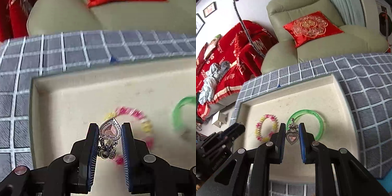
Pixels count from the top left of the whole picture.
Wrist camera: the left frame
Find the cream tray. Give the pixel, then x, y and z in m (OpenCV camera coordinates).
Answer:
[67,101], at (-0.040, 0.005, 0.207)

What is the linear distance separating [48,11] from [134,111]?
0.481 metres

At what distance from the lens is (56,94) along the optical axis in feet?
0.699

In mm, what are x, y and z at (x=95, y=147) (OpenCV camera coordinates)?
(-2, 31, 99)

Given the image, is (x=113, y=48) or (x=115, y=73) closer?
(x=115, y=73)

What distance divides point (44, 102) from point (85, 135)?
0.070 meters

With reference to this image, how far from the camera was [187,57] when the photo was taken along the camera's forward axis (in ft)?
0.760

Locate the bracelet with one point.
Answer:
(141,117)

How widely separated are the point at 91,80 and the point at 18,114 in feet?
0.363

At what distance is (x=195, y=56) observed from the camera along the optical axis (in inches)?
9.23

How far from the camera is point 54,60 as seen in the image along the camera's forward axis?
0.257 metres

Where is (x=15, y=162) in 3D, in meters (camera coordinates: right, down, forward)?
(-0.097, 0.077, 0.160)

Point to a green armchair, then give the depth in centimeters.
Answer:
[109, 13], 56.9 centimeters

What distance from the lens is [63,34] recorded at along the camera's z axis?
0.298 m

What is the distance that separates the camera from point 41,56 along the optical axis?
0.854 ft

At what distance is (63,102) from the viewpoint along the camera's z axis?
207mm

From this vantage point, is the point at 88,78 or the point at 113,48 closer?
the point at 88,78

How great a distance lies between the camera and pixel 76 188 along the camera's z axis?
0.227 feet

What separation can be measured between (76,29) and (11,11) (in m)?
0.334

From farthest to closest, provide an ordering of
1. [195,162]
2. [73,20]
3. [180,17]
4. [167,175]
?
[180,17] > [73,20] > [195,162] > [167,175]
